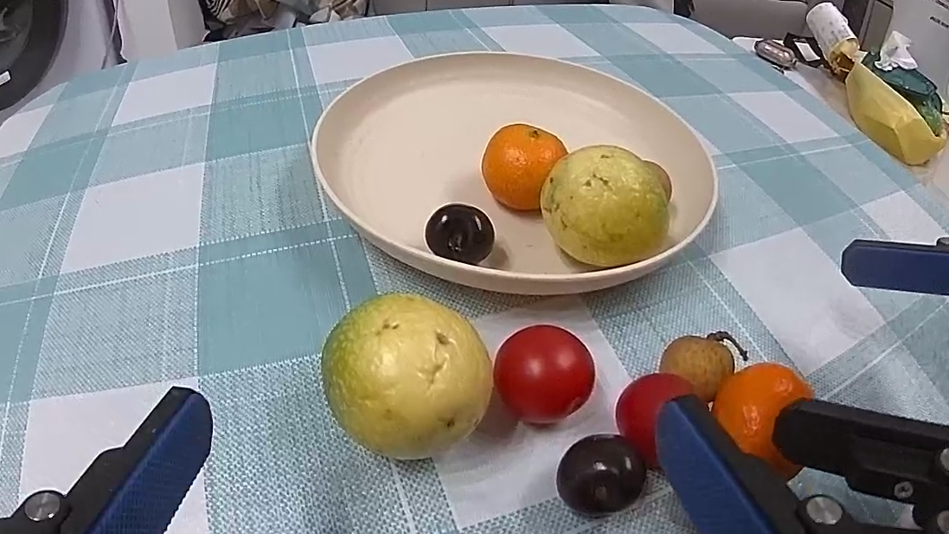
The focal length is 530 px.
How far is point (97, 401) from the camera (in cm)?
16.3
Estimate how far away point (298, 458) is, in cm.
15.6
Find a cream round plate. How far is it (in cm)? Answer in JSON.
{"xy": [400, 143], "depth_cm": 27.9}
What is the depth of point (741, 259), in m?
0.225
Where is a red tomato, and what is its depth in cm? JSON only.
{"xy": [544, 369], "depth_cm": 15.2}
